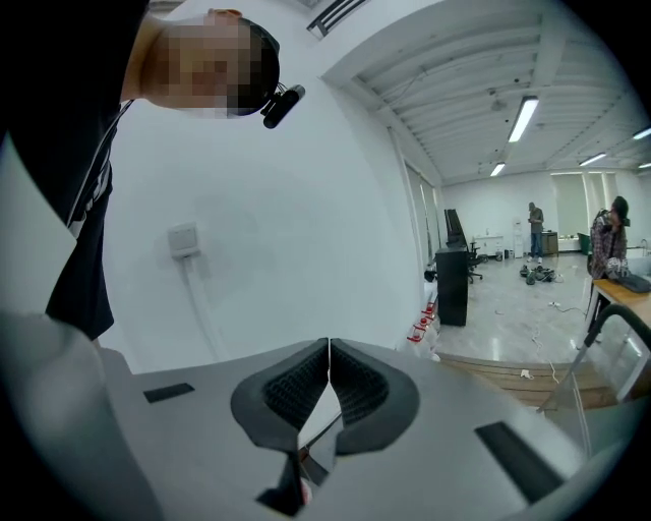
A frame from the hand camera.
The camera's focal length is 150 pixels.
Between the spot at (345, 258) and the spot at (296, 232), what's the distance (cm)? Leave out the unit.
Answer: 30.0
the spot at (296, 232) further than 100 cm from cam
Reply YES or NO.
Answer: NO.
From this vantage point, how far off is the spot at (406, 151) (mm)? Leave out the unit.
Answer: 1913
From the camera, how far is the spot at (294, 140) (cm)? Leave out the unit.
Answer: 57.9
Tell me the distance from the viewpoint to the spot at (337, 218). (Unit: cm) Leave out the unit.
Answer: 74.8
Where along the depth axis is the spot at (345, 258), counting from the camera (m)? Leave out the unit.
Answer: 0.780
